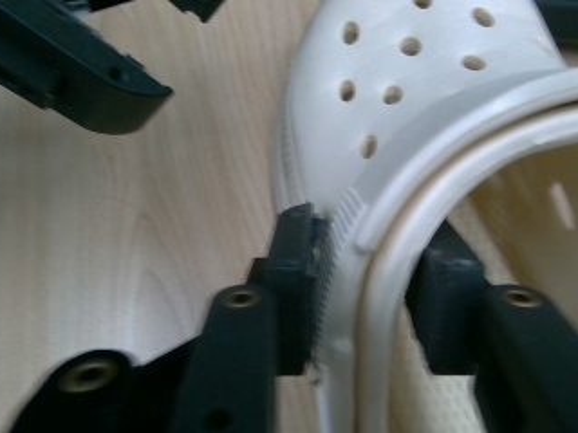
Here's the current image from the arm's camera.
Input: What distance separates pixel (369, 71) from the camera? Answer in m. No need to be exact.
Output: Roughly 0.12 m
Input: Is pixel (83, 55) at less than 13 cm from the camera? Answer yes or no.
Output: Yes
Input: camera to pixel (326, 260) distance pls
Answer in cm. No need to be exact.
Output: Roughly 7 cm
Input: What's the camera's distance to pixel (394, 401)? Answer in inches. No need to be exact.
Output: Roughly 6 in
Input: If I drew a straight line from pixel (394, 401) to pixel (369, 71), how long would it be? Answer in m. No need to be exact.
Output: Roughly 0.12 m
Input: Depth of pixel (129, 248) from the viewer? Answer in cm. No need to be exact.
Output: Roughly 19 cm
